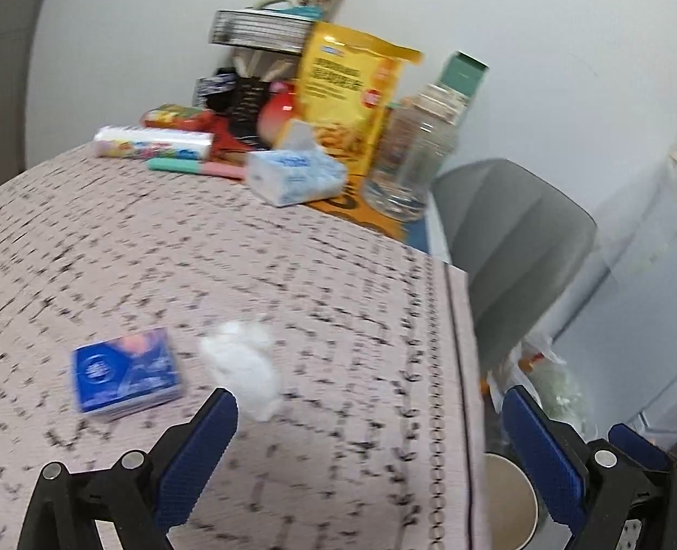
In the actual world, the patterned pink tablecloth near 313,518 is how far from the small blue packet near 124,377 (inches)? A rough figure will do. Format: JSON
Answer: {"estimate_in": 6}
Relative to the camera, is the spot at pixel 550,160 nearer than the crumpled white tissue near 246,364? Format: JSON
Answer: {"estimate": false}
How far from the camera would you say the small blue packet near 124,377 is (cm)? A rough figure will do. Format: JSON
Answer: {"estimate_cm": 17}
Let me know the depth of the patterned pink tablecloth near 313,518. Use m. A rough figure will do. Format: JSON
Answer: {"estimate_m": 0.16}
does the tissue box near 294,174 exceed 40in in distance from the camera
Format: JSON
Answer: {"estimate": false}
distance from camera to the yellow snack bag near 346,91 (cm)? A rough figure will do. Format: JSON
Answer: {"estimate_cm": 55}
